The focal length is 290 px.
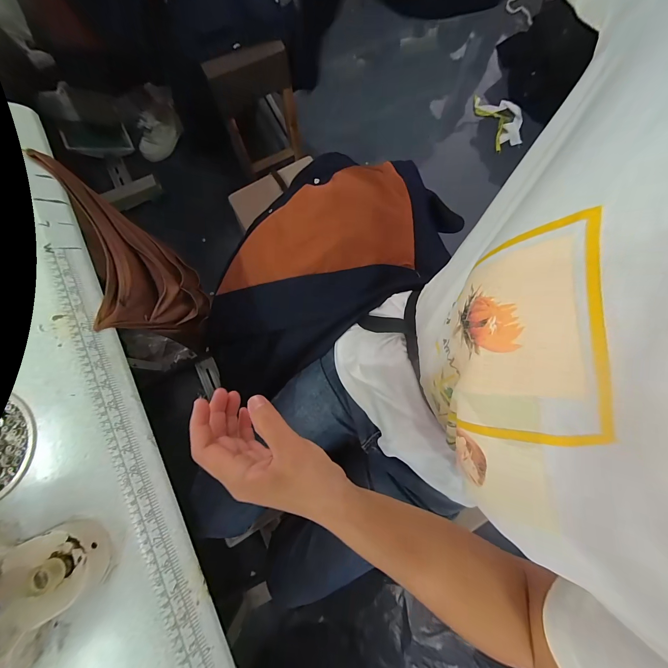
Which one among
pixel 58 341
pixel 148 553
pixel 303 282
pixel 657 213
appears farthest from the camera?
pixel 303 282

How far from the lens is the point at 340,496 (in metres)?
0.217

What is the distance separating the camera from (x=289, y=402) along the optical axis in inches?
18.39

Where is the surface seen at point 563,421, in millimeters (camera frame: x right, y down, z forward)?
(114, 43, 144)

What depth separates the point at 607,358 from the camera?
5.30 inches

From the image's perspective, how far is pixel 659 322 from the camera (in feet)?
0.406

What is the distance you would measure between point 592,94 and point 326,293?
350 mm

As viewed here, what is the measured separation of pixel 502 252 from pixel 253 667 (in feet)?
3.339

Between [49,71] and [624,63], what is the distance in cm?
201.5

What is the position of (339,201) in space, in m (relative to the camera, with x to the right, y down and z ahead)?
(0.010, -0.226, 0.493)

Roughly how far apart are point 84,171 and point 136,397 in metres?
1.283

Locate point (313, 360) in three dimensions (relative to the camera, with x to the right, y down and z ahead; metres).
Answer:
(-0.035, 0.044, 0.485)

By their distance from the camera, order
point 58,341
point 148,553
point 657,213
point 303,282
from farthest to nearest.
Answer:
point 303,282
point 58,341
point 148,553
point 657,213

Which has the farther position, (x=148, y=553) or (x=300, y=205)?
(x=300, y=205)

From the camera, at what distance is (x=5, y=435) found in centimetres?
32.0

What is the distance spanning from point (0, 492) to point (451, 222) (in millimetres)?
864

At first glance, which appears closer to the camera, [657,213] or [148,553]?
[657,213]

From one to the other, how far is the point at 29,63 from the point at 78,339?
5.670 ft

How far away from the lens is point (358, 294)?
0.474 m

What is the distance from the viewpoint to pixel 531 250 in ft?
0.515

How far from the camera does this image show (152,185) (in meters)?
1.082

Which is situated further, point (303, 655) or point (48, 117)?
point (48, 117)

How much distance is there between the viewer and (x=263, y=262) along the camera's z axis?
0.507m
